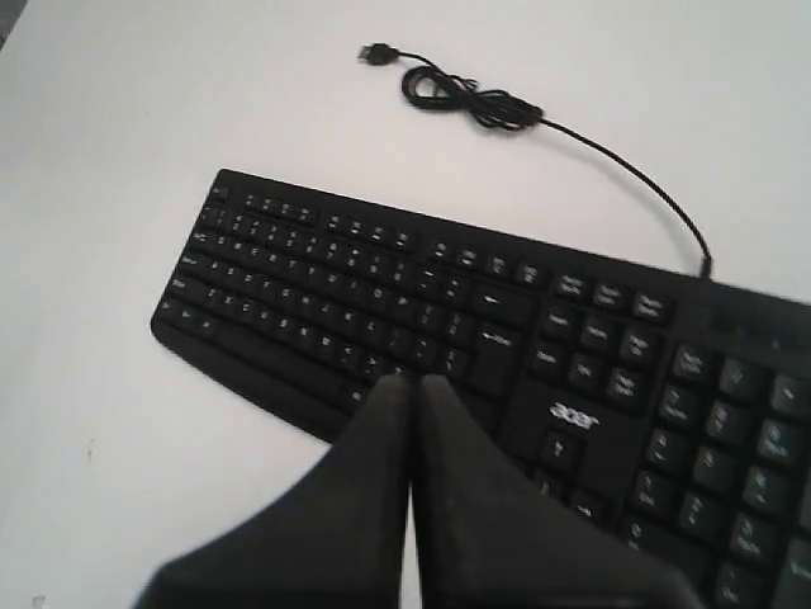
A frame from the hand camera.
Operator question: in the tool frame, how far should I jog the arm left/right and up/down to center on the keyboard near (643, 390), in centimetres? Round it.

right 11 centimetres, down 7 centimetres

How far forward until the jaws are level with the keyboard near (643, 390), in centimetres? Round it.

14 centimetres

